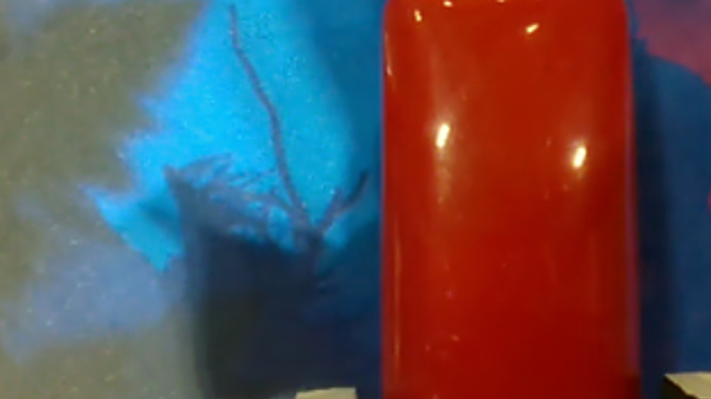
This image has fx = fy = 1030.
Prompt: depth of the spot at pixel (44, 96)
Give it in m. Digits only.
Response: 0.222

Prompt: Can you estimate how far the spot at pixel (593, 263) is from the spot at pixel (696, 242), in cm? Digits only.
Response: 6.1

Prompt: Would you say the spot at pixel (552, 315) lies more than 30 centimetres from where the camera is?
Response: nope

